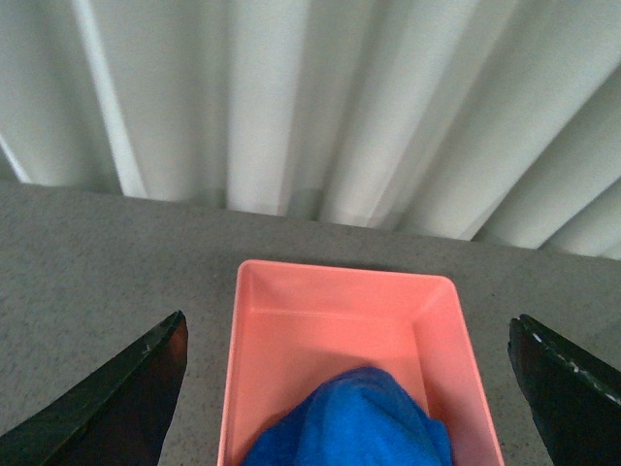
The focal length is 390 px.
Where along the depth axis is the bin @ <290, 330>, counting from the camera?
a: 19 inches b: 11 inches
a

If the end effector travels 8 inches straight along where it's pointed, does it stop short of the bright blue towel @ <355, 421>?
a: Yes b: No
b

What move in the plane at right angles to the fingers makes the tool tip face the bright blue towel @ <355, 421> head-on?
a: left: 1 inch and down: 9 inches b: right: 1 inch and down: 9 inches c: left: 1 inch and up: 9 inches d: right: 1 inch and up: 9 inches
b

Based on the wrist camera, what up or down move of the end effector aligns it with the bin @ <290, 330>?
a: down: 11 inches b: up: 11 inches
a

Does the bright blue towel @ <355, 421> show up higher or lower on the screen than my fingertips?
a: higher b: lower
b

